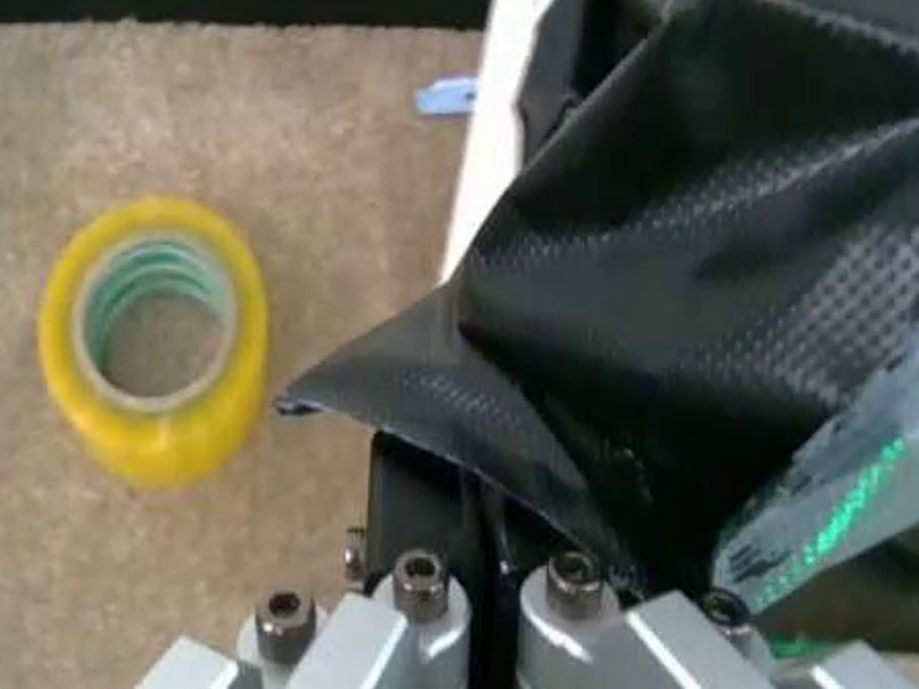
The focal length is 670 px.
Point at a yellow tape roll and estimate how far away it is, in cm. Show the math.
Location: (157, 245)
Opposite edges: (40, 343), (266, 343)
Size in the image = 266 - 40 = 226 px
Real size ≈ 11.3 cm
Distance from the camera = focal length * real size / size in the image = 670 * 11.3 / 226 = 33.5 cm
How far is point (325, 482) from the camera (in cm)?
36.9
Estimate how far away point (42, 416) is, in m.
0.36
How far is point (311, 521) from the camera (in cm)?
35.8
